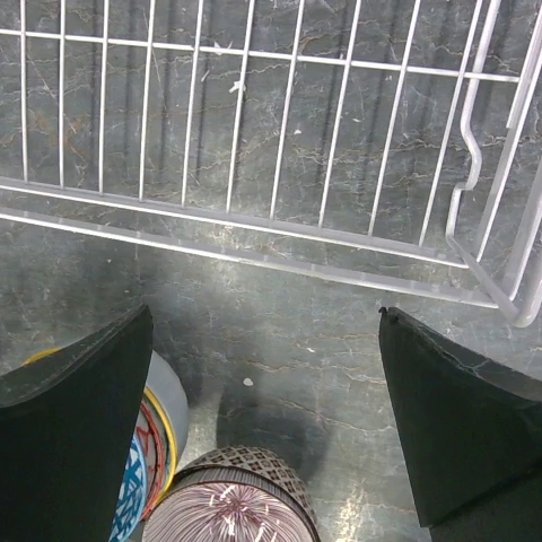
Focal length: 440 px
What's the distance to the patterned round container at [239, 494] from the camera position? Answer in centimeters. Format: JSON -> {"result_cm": 26.2}
